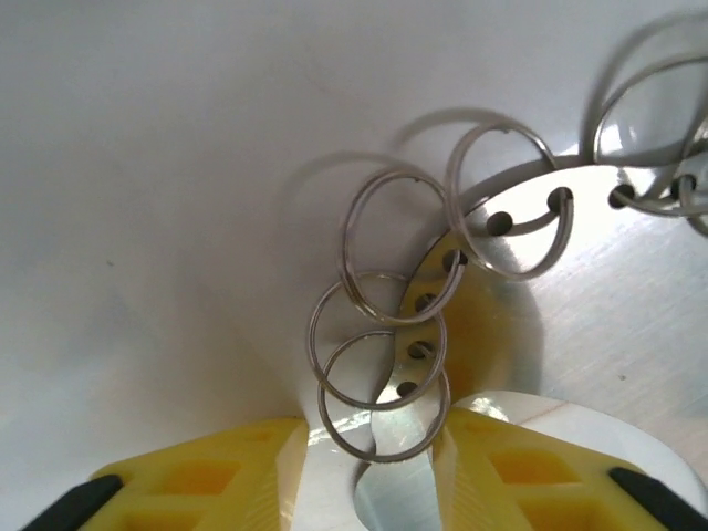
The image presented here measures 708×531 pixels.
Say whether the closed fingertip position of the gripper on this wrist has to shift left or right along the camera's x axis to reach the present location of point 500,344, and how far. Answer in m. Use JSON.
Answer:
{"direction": "right", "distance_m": 0.025}

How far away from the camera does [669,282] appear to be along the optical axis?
75mm

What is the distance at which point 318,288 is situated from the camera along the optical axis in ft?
0.236

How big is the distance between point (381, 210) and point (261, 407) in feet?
0.151

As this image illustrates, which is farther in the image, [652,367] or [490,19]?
[652,367]

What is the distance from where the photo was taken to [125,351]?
7.6 cm

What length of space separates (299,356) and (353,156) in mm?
37

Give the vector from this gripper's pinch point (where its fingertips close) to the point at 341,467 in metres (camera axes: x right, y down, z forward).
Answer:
(-0.004, 0.009, 0.001)

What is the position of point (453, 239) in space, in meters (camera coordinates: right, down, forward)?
(0.015, -0.004, 0.067)

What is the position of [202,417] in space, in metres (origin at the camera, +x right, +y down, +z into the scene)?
(-0.030, 0.030, 0.085)

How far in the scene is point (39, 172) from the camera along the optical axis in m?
0.060

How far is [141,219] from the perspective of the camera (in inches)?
2.54

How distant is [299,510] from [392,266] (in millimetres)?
68

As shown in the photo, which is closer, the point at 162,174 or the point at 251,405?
the point at 162,174

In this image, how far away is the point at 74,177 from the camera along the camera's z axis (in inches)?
2.40

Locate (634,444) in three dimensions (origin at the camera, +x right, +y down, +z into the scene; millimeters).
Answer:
(63, 40, 96)

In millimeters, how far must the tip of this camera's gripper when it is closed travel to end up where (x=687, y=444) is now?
74

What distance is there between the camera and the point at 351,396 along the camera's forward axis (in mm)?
84

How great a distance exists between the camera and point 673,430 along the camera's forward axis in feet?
0.312

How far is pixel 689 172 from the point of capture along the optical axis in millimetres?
65

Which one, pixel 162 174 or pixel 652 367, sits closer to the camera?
pixel 162 174

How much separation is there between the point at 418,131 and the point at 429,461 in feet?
0.221

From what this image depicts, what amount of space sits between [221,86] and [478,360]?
6.3cm
